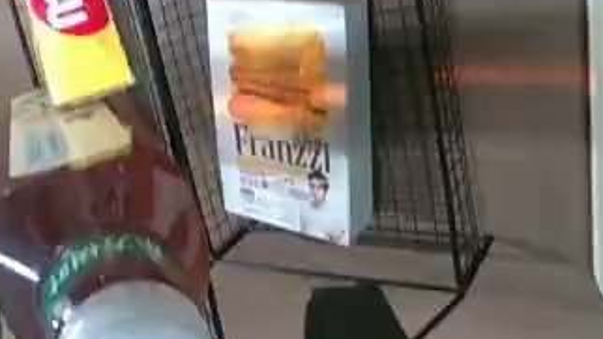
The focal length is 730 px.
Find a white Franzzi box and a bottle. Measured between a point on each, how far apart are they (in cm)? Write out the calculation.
White Franzzi box: pixel (289, 51), depth ≈ 44.4 cm
Bottle: pixel (96, 235), depth ≈ 22.1 cm
Offset in the image plane ≈ 10.6 cm
Depth offset = 44.4 − 22.1 = 22.3 cm
Straight-line distance = √(offset in the image plane² + depth offset²) = √(10.6² + 22.3²) = 24.7 cm
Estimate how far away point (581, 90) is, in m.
0.40
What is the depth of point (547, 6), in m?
0.40
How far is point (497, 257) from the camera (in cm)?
46.5
